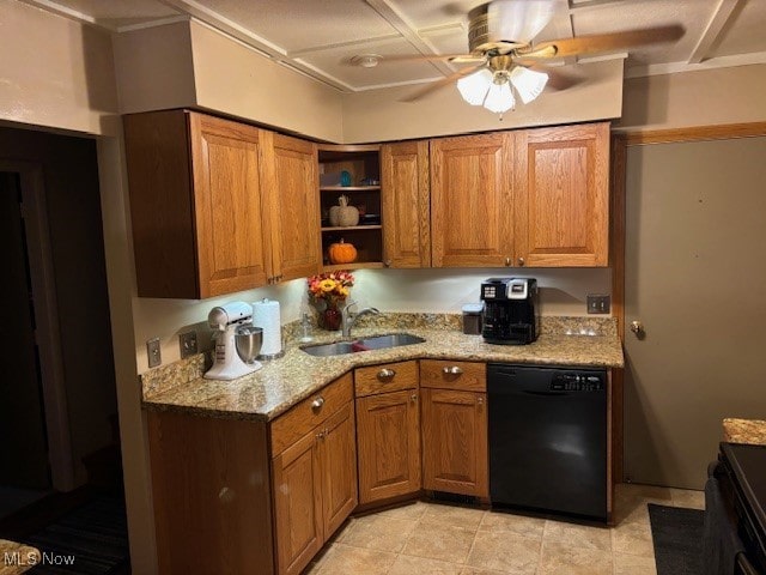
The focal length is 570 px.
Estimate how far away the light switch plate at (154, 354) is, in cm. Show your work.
Endpoints: (152, 338), (155, 367)
True size ~ 12.4 cm
Size in the image = sqrt((155 - 152)**2 + (367 - 338)**2) = 29 px
Depth = focal length * true size / size in the image = 570 * 12.4 / 29 = 243.7 cm
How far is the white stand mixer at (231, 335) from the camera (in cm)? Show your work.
Endpoints: (233, 301), (233, 380)
True size ~ 36.7 cm
Size in the image = 380 - 301 = 79 px
Depth = focal length * true size / size in the image = 570 * 36.7 / 79 = 264.8 cm
